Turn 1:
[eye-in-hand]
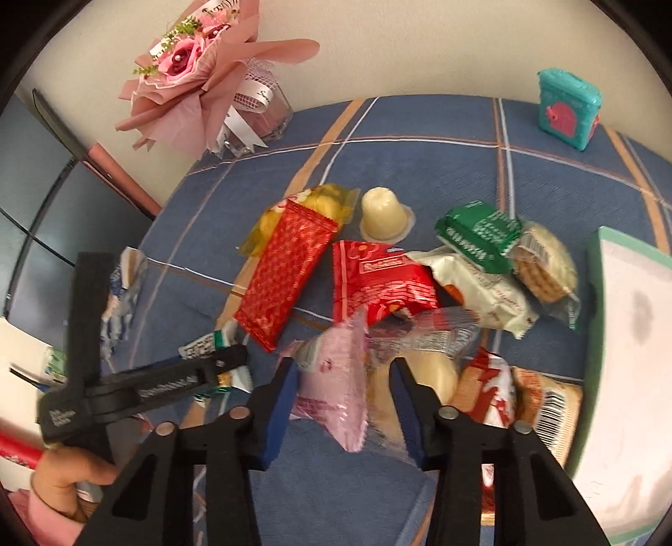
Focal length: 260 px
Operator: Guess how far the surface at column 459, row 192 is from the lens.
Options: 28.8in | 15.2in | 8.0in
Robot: 8.0in
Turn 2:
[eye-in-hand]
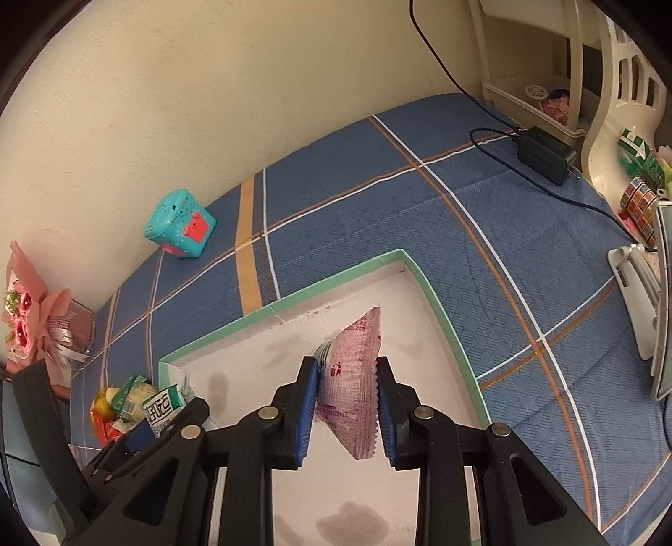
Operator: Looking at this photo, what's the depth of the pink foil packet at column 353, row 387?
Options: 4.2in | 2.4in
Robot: 4.2in
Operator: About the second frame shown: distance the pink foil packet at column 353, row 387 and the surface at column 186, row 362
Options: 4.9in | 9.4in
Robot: 9.4in
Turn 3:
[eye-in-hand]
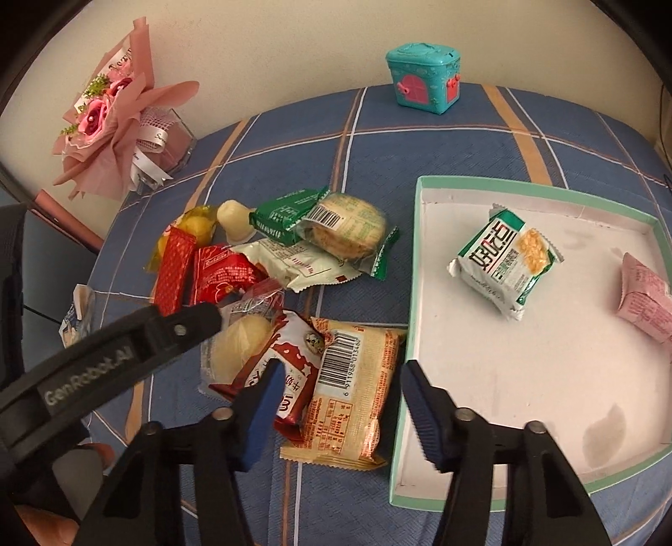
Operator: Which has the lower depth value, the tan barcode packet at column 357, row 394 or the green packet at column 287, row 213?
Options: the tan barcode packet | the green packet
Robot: the tan barcode packet
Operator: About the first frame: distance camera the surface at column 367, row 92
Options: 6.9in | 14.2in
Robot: 14.2in
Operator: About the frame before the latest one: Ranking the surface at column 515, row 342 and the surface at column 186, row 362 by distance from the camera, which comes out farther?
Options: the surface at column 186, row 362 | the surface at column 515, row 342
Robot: the surface at column 186, row 362
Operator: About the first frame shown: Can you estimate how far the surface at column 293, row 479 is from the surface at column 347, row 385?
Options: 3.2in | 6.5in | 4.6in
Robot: 4.6in
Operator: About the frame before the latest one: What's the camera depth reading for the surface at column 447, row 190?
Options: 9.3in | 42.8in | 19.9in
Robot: 9.3in
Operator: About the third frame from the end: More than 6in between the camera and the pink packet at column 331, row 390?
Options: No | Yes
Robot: No
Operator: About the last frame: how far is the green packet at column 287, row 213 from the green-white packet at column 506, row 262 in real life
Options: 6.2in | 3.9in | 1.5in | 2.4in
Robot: 6.2in
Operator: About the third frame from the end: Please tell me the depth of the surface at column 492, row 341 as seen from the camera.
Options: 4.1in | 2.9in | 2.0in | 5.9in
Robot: 5.9in
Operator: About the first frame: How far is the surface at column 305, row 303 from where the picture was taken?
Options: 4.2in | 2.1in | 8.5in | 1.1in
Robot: 8.5in
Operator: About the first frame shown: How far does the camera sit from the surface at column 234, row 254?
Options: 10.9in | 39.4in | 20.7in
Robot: 10.9in
